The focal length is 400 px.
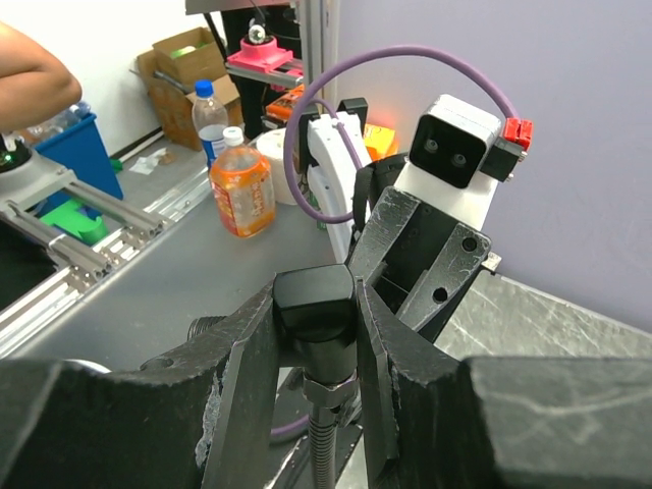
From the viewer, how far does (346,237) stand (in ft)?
1.60

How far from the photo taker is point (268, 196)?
2.392ft

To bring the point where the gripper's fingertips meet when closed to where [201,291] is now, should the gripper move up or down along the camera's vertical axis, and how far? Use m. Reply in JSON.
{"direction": "down", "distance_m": 0.065}

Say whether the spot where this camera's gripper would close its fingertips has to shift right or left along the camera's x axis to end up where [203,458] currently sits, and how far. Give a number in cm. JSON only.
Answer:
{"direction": "left", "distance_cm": 1.6}

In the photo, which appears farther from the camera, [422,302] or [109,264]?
[109,264]

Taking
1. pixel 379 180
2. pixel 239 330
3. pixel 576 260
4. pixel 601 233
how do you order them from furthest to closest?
pixel 576 260 > pixel 601 233 > pixel 379 180 > pixel 239 330

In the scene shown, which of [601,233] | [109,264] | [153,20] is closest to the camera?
[601,233]

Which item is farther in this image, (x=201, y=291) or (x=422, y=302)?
(x=201, y=291)

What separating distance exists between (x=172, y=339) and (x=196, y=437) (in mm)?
606

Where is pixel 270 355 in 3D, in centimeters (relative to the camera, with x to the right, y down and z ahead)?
(-1.9, 3.4, 12.2)

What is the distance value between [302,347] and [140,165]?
2491mm

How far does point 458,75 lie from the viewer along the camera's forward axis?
58.1cm

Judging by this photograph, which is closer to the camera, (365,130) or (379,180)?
(379,180)

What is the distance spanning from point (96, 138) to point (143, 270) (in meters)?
1.44

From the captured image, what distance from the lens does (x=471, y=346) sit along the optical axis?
607 mm

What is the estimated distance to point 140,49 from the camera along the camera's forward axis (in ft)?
7.21

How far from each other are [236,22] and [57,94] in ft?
2.34

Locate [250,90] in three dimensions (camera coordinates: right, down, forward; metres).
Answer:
(-0.276, -0.502, 1.317)

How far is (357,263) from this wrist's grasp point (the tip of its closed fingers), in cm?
7.2

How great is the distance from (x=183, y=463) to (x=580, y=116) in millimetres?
614

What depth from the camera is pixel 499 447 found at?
0.100ft

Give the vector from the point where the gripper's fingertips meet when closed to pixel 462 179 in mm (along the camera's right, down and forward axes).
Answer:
(81, -56, 87)

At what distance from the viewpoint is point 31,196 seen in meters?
0.79

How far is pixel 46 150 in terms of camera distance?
1.64 metres

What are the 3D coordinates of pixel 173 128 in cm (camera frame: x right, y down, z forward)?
(-97.1, -68.9, 241.6)

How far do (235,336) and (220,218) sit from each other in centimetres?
69.4

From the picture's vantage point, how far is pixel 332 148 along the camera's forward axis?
1.532 feet
